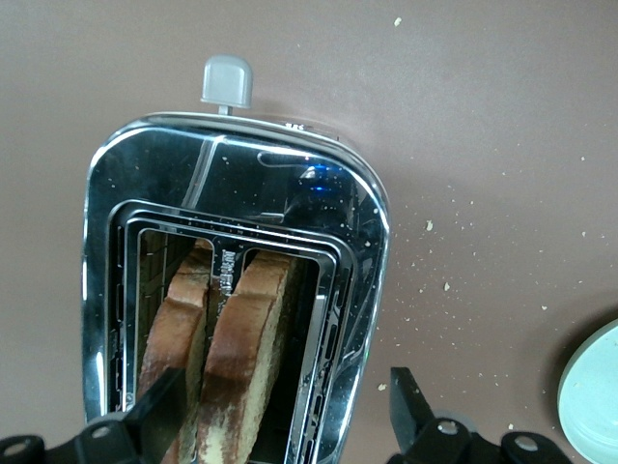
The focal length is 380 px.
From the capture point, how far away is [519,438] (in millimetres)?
100

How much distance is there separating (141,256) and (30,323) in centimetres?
33.3

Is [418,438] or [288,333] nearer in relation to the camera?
[418,438]

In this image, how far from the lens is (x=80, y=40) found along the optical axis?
0.324 m

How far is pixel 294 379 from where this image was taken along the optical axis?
20.7 centimetres

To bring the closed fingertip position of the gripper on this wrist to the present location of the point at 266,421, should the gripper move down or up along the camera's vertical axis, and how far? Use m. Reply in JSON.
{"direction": "down", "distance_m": 0.046}

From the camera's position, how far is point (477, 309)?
37.5cm

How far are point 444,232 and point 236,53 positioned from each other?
24.8 cm

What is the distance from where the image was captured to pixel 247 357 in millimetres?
145

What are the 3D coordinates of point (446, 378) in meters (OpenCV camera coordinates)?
(0.144, 0.153, 0.399)

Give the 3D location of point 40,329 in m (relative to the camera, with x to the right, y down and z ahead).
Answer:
(-0.303, 0.103, 0.413)

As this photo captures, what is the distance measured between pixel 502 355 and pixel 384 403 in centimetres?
13.6

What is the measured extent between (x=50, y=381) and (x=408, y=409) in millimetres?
474

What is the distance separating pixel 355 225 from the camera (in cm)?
16.9

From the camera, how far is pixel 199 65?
32.5 cm

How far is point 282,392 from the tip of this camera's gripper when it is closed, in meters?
0.055

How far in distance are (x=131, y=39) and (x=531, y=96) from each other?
1.142ft

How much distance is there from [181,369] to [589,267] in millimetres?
381

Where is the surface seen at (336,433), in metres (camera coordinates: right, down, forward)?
(0.013, 0.109, 0.206)

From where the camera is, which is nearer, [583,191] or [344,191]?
[344,191]

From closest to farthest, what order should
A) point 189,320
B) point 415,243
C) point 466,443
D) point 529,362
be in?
point 466,443 → point 189,320 → point 415,243 → point 529,362

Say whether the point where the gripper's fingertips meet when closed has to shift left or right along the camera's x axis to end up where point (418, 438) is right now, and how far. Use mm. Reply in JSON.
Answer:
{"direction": "right", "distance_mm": 40}

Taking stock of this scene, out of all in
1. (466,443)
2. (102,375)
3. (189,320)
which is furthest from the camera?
(102,375)

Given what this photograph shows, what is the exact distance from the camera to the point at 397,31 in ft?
1.014

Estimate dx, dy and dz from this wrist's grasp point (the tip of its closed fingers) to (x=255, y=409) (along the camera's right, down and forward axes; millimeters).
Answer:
(-15, 15, 2)

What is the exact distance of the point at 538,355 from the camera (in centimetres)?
38.5

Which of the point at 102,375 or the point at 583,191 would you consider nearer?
the point at 102,375
